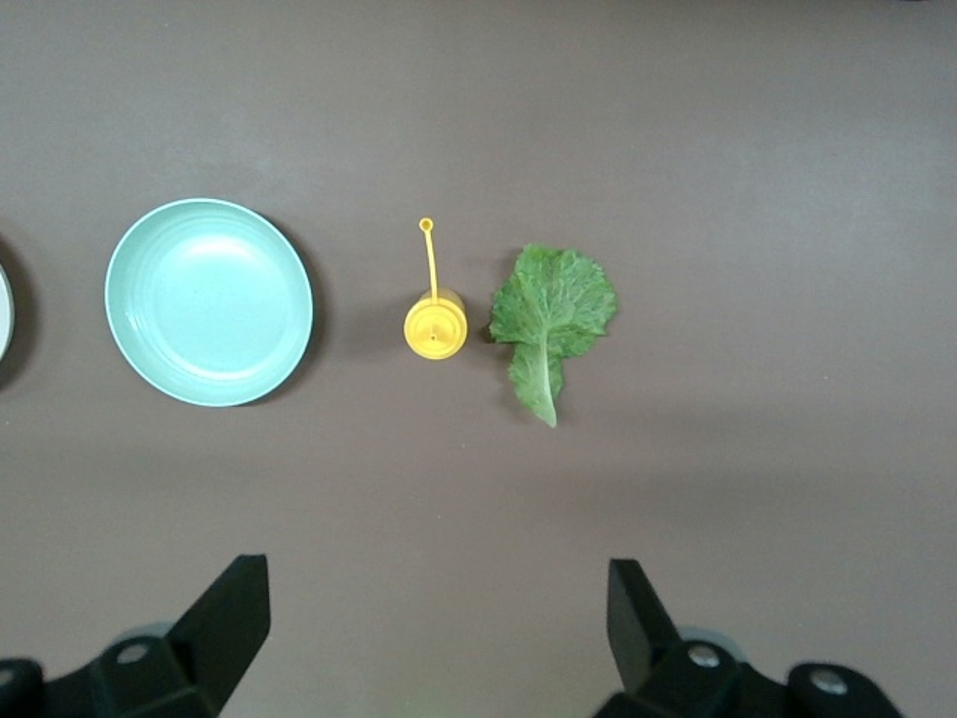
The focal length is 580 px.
Edge to edge, the mint-green plate located at (207, 284) spans 19.6 cm.
The direct distance between the green lettuce leaf located at (557, 302) and the mint-green plate located at (207, 284) works out to 34.5 cm.
